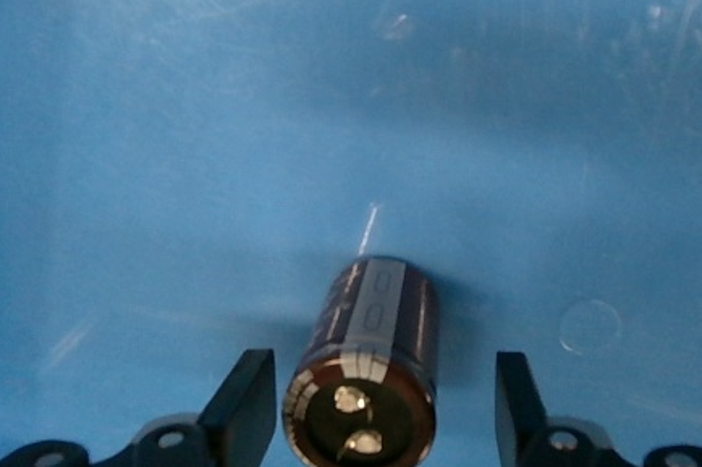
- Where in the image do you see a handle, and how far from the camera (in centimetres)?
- I can't answer that: there isn't a handle in the photo.
